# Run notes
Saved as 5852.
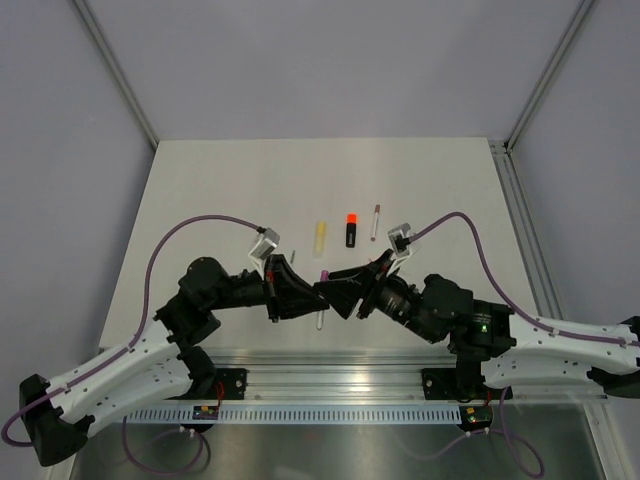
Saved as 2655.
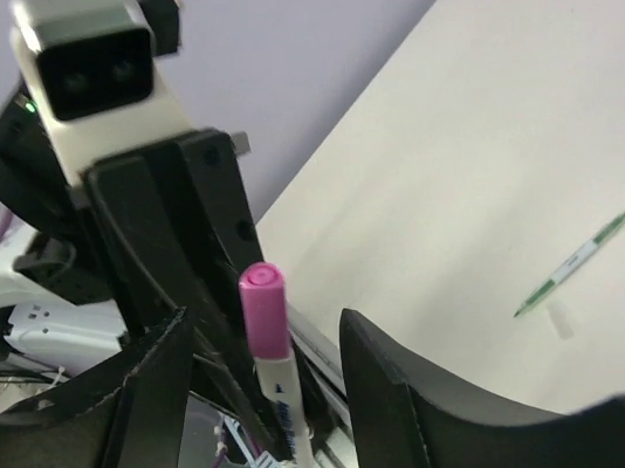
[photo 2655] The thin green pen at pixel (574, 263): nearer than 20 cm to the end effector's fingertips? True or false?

False

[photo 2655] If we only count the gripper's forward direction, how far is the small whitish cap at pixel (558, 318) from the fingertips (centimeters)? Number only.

13.7

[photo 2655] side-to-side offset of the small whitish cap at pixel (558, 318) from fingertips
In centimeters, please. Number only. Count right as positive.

+25.5

